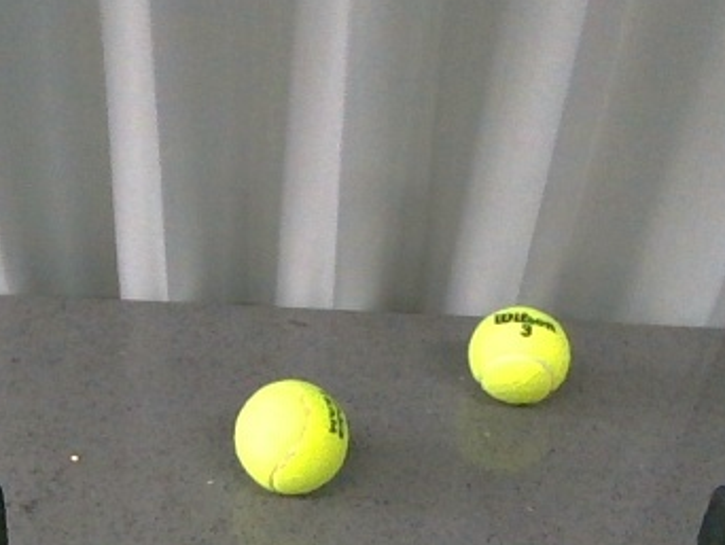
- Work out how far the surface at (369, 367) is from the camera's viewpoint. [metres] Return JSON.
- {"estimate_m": 0.637}
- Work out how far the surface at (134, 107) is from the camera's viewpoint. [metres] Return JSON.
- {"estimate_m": 0.607}
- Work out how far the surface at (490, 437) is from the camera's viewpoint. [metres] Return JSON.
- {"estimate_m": 0.575}
